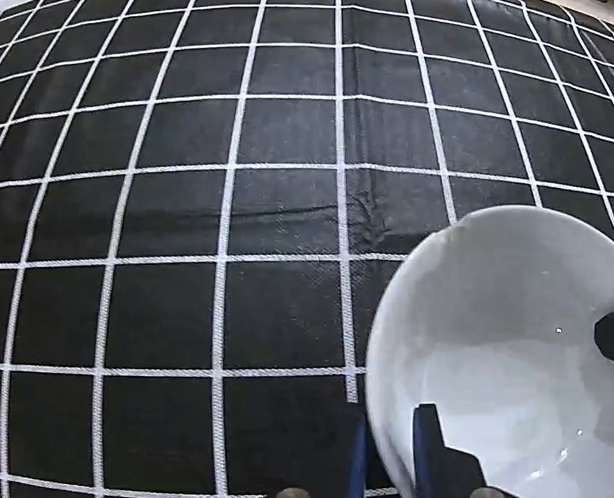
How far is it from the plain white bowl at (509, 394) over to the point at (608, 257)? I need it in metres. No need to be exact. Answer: I get 0.06 metres.
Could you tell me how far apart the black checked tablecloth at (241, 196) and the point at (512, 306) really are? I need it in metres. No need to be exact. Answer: Approximately 0.12 metres.
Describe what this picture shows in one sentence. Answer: A white bowl sits on a black cloth with a grid of white lines, with the dark tips of a gripper visible at the bottom edge.
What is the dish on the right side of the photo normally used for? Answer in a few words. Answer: Holding or serving food
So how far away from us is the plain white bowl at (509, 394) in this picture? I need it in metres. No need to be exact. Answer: I'd estimate 0.14 metres.
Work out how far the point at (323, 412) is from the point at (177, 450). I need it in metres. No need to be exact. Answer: 0.06 metres
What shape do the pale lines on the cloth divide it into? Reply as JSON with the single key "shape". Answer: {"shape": "square"}
